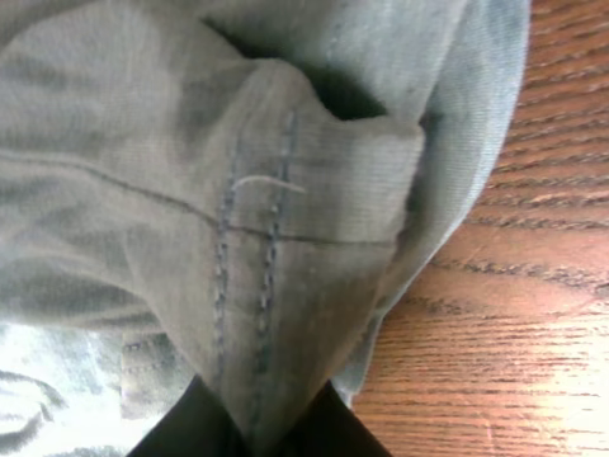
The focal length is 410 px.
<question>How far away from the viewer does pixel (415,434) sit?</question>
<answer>roughly 10.8 cm</answer>
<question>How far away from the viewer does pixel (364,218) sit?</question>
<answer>roughly 8.6 cm</answer>
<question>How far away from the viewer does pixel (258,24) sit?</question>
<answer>roughly 8.9 cm</answer>
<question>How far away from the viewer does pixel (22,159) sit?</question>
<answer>roughly 10.5 cm</answer>
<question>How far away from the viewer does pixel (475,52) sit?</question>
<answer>roughly 8.2 cm</answer>
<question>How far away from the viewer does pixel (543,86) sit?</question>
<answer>roughly 8.2 cm</answer>
